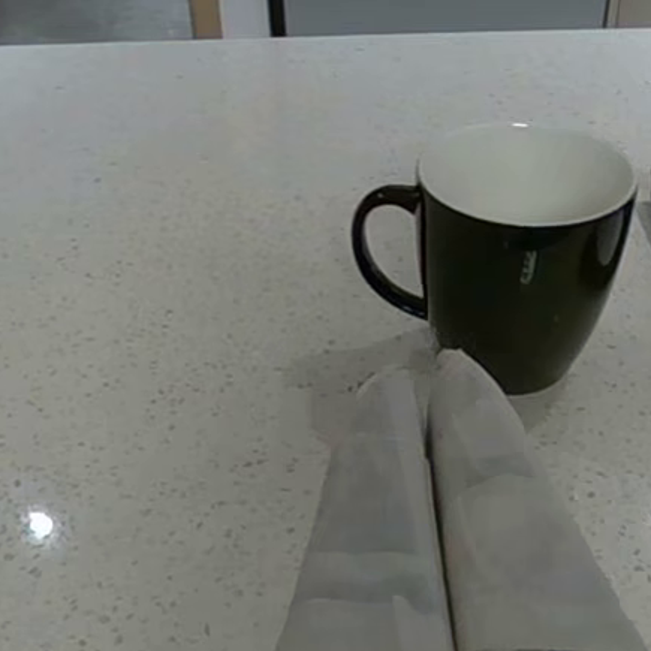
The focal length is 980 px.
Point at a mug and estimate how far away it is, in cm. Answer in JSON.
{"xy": [518, 253], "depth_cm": 38.7}
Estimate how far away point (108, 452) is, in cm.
43.5
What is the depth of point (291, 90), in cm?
72.1
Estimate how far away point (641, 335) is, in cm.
49.1
